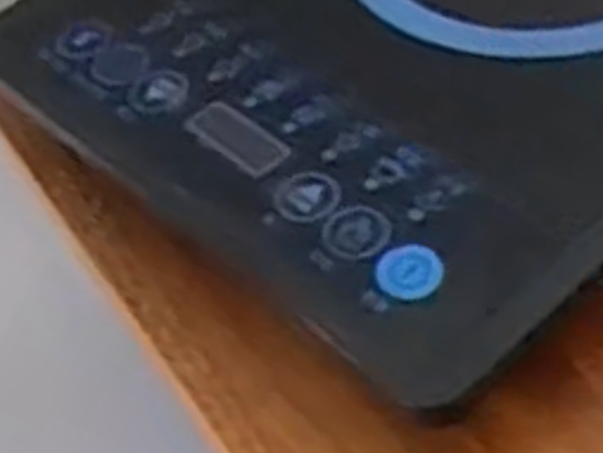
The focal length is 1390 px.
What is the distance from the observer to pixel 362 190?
1.595ft

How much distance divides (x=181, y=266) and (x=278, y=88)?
0.08m

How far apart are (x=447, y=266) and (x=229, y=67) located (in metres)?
0.13

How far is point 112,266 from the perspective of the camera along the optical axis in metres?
0.53

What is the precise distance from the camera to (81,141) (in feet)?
1.79

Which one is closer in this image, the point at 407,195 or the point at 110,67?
the point at 407,195

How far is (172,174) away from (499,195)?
121 mm

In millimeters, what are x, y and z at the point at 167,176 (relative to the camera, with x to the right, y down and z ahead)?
(-49, -18, 513)

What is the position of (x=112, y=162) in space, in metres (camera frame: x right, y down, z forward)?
(-0.072, -0.024, 0.531)

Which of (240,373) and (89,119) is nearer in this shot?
(240,373)

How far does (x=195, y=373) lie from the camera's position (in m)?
0.50

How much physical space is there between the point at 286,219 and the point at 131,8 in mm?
141

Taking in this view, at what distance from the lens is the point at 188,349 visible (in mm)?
507

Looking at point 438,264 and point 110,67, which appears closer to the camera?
point 438,264

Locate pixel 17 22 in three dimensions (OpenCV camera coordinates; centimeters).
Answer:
(-11.8, -8.5, 57.9)

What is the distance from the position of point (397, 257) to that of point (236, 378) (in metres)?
0.07

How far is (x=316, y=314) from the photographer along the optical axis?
467 millimetres

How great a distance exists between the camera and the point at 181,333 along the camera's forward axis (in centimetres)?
51.1

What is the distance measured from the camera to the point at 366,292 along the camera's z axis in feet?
1.51

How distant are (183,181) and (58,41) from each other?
0.10 meters

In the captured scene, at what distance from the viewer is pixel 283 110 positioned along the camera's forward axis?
520 mm
